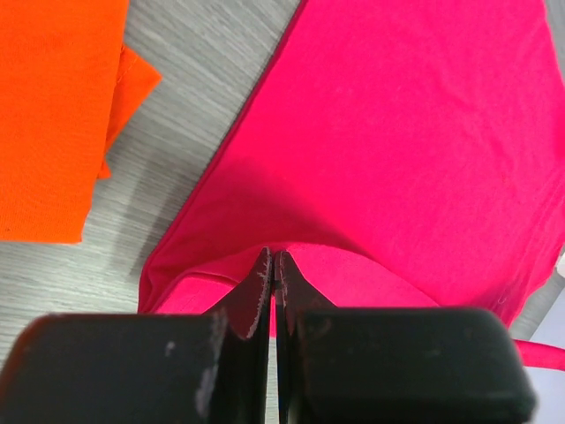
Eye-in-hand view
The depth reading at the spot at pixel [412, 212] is 0.307 m.
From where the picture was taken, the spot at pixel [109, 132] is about 0.150 m away.
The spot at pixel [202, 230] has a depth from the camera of 0.200 m.
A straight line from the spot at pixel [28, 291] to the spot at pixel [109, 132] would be 0.086 m long.
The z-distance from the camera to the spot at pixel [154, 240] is 0.188 m.
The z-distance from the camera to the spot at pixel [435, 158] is 0.296 m.
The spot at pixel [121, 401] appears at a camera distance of 0.029 m.
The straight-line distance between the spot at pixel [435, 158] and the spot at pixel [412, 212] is 0.050 m.
